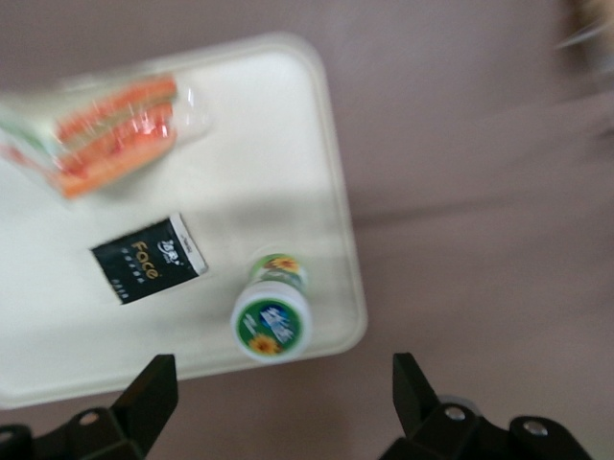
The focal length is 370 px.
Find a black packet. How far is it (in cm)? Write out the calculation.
Pixel: (152, 259)
Edges: (107, 278), (193, 241)
Apparent size = sqrt((193 - 107)^2 + (278 - 241)^2) = 94 px
Physical size: about 7.4 cm
Depth = focal length * physical size / apparent size = 370 * 7.4 / 94 = 29.1 cm
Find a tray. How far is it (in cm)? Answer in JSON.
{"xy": [256, 189], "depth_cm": 30.7}
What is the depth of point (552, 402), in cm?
36.5
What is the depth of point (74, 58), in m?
0.28
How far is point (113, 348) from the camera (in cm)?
34.7
